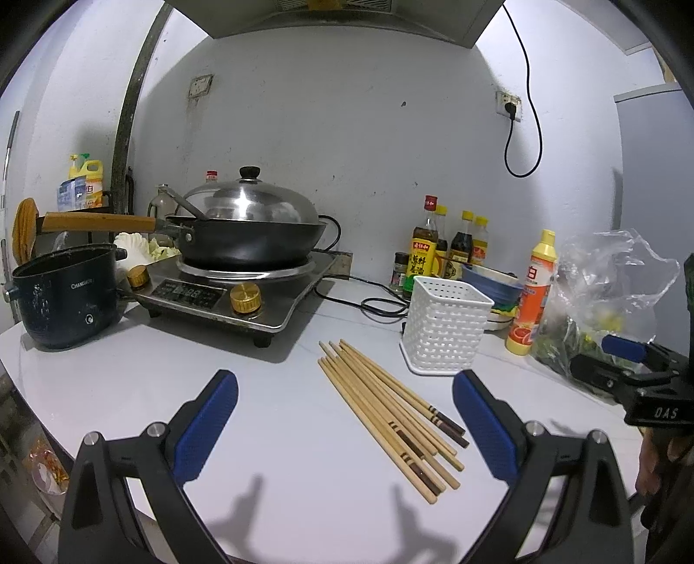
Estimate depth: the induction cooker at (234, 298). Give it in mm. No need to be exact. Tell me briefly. About 304mm from the camera.
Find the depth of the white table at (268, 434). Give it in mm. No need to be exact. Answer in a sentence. I'd estimate 225mm.
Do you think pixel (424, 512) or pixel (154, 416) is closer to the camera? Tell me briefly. Pixel (424, 512).
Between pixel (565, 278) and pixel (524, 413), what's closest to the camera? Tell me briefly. Pixel (524, 413).
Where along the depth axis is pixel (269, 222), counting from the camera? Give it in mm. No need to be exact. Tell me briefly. About 366mm from the camera.
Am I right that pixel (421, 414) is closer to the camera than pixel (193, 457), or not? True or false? False.
